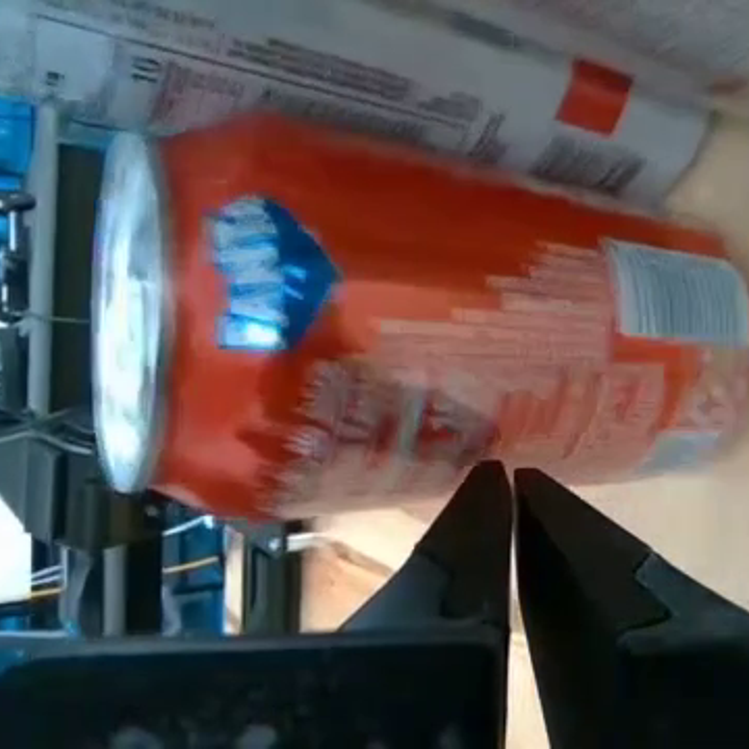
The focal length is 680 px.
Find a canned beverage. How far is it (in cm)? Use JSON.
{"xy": [385, 315], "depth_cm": 10.4}
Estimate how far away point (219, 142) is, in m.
0.104
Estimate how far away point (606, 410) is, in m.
0.131
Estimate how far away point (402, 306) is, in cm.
10.6
